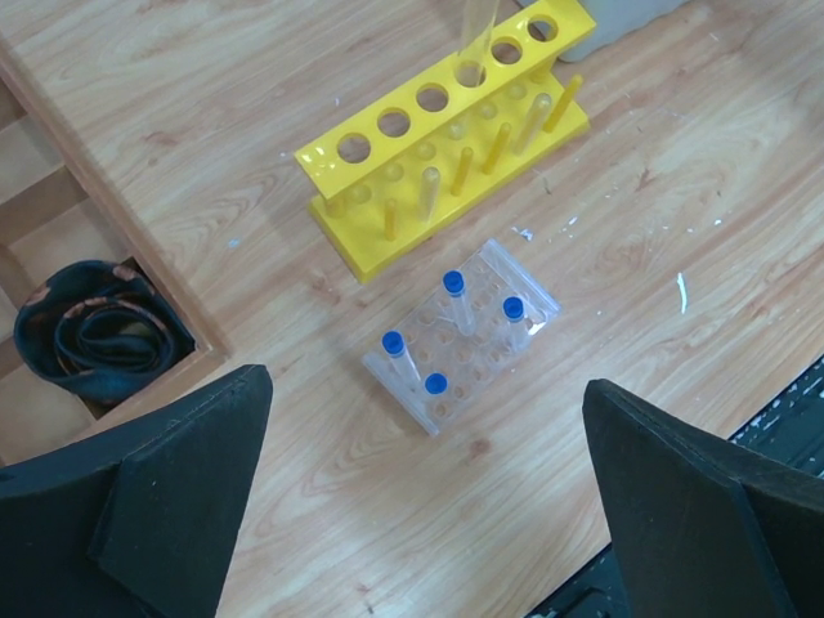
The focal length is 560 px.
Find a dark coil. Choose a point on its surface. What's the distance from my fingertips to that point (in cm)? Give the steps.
Where the fingertips would meet: pixel (424, 384), depth ≈ 14.9 cm
Dark coil: pixel (101, 337), depth ≈ 36.7 cm
Ahead = object depth - fingertip depth = 36.7 - 14.9 = 21.8 cm
Right of the fingertips ≈ -21.6 cm
Down from the fingertips ≈ -0.3 cm
Total distance = sqrt(ahead^2 + right^2 + down^2) = sqrt(21.8^2 + (-21.6)^2 + (-0.3)^2) = 30.7 cm
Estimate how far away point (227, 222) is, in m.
0.436
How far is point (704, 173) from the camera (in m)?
0.474
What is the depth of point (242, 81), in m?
0.458
